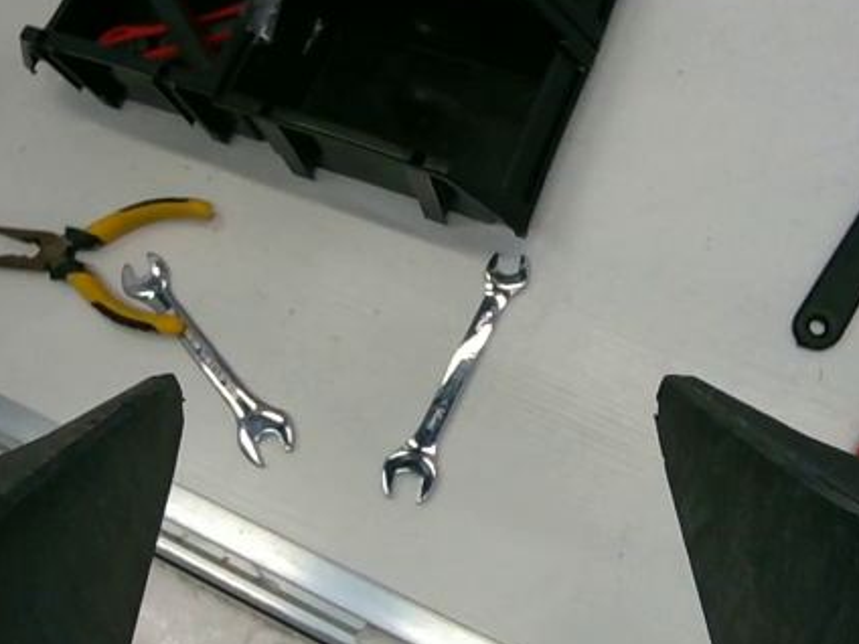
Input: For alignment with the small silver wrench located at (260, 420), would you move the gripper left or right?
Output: left
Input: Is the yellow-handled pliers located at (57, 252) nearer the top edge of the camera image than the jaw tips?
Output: yes
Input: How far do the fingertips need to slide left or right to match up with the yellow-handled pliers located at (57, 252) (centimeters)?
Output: 22.2 cm to the left
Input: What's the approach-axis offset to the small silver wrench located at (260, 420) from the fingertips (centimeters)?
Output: 15.3 cm
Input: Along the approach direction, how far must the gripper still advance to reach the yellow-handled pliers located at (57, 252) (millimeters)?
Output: 255 mm
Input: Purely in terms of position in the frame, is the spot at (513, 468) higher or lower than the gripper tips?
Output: lower
